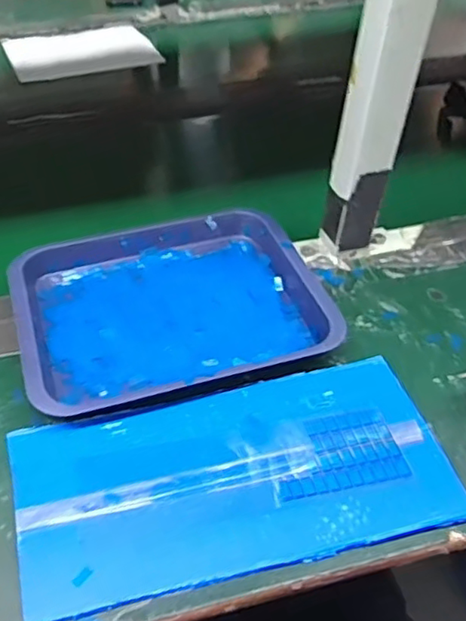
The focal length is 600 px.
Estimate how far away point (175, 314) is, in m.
0.553
